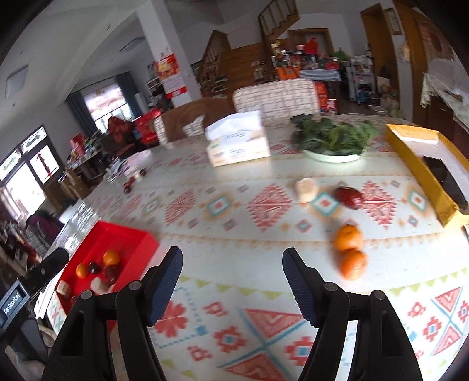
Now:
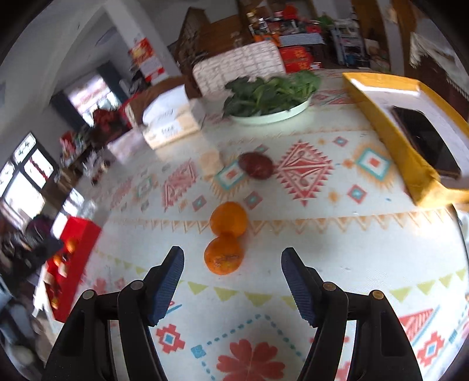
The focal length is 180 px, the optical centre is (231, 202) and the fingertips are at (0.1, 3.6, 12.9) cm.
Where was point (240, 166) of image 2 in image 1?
[332, 197]
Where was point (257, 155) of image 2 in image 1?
[353, 189]
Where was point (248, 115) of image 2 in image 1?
[320, 152]
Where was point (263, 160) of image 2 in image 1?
[359, 194]
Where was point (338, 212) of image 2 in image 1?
[405, 233]
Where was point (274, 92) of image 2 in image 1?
[348, 137]
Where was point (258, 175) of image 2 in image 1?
[353, 205]
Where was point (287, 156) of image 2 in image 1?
[364, 192]
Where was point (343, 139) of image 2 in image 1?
[396, 182]
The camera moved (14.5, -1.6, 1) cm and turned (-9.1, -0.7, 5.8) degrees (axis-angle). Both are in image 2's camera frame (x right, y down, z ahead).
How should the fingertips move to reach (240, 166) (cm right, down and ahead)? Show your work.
Match in image 1: (332, 197)
Lens distortion: too large to triangulate
Estimated depth ≈ 21.9 cm
Right of the camera = (x - centre x) * depth / focal length = (240 - 231) * 21.9 / 180 = 1.1 cm
Down from the camera = (y - centre y) * depth / focal length = (166 - 202) * 21.9 / 180 = -4.4 cm
Offset = (right, down, depth) - fingertips = (1.1, -4.4, 21.9) - (0.1, 3.6, 12.9) = (1.0, -8.0, 9.0) cm
Between the fingers? no
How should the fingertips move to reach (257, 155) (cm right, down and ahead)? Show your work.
Match in image 1: (353, 189)
Lens distortion: too large to triangulate
Estimated depth ≈ 19.8 cm
Right of the camera = (x - centre x) * depth / focal length = (257 - 231) * 19.8 / 180 = 2.9 cm
Down from the camera = (y - centre y) * depth / focal length = (155 - 202) * 19.8 / 180 = -5.2 cm
Offset = (right, down, depth) - fingertips = (2.9, -5.2, 19.8) - (0.1, 3.6, 12.9) = (2.8, -8.8, 6.9) cm
Between the fingers? no
